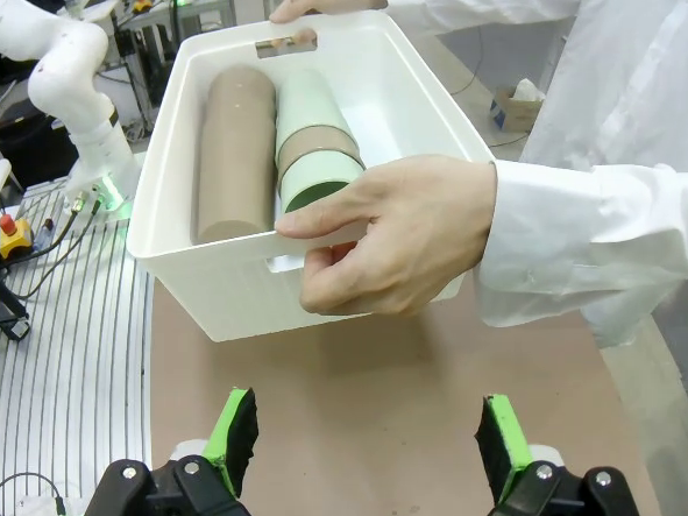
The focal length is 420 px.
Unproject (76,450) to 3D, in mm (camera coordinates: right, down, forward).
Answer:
(-444, 313, 538)

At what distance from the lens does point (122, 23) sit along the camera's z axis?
68.87 inches

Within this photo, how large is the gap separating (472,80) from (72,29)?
2731 mm

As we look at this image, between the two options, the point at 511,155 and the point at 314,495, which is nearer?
the point at 314,495

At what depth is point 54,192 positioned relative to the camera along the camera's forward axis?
2.977 ft

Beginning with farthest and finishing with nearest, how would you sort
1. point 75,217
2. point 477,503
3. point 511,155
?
1. point 511,155
2. point 75,217
3. point 477,503

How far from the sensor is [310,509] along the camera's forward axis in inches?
15.46

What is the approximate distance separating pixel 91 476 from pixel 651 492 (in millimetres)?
814

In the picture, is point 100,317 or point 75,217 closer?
point 100,317

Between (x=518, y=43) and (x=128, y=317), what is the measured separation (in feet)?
10.456

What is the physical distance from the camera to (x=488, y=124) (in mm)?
2368

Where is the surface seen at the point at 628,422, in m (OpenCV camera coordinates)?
(0.378, 0.214, 0.433)

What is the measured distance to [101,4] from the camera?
1897mm

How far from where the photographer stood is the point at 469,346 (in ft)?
1.684

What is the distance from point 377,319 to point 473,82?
8.961 ft

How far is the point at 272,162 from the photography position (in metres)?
0.413

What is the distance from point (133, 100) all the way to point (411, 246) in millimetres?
2561

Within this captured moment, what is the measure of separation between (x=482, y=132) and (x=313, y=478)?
90.53 inches

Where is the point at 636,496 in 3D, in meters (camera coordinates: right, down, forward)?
(0.368, 0.295, 0.369)

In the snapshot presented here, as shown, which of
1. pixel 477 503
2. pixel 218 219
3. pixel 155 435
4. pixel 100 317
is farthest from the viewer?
pixel 100 317

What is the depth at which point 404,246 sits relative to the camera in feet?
0.782

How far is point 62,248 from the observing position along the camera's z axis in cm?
79.2
